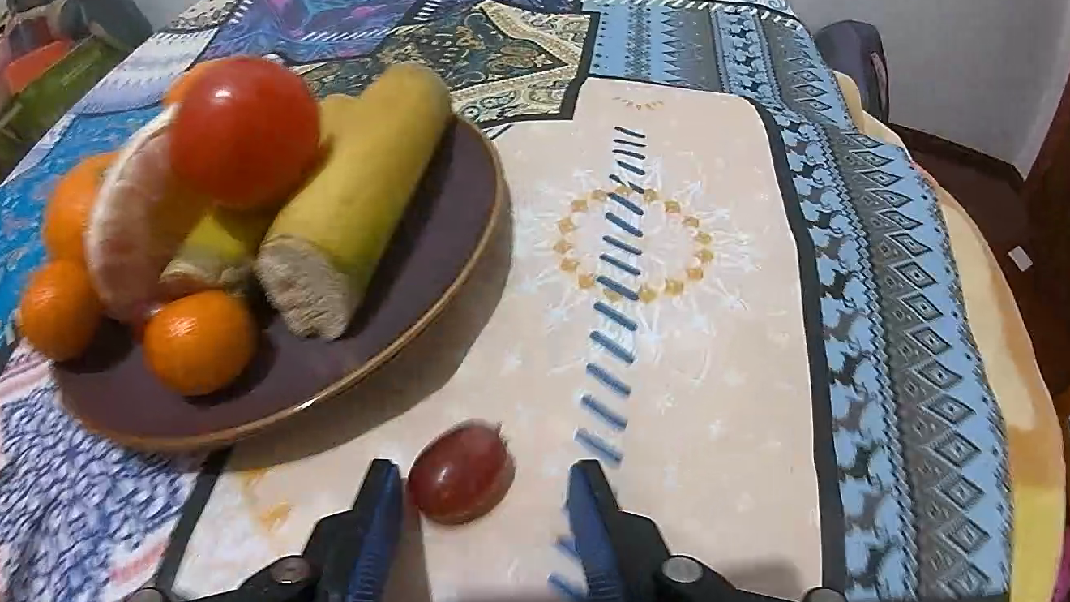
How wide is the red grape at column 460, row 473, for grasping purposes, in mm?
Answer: 27 mm
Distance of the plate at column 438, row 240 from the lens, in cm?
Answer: 15.5 cm
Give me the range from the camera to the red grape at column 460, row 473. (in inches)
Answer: 4.5 in
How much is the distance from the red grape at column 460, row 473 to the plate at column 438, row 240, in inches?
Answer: 3.0 in
